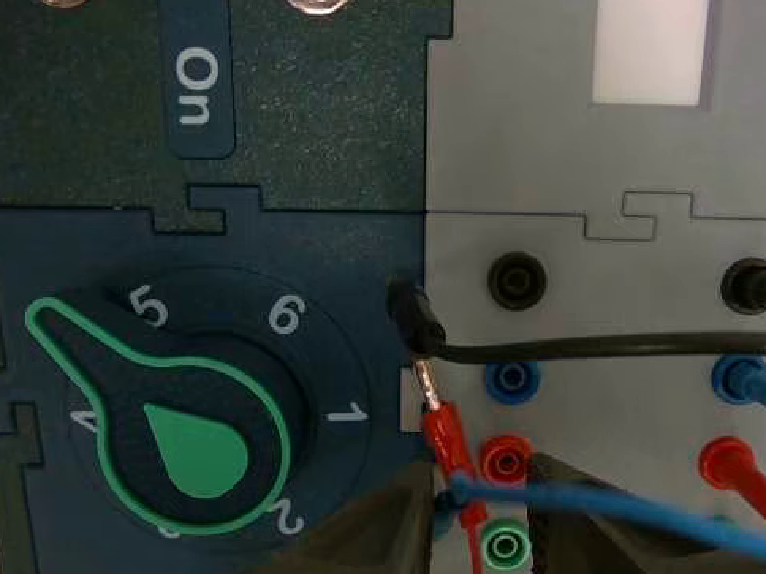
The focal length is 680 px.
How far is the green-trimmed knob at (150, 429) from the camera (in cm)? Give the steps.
Physical size ≈ 3.9 cm
Opposite edges: (128, 506), (177, 336)
Apparent size = sqrt((177 - 128)^2 + (506 - 336)^2) = 177 px
Depth = focal length * physical size / apparent size = 680 * 3.9 / 177 = 15.0 cm
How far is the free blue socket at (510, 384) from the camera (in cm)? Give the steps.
Physical size ≈ 1.3 cm
Opposite edges: (486, 384), (538, 384)
Apparent size = 538 - 486 = 52 px
Depth = focal length * physical size / apparent size = 680 * 1.3 / 52 = 17.0 cm
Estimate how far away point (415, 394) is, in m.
0.165
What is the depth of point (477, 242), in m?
0.156
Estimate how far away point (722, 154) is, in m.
0.153
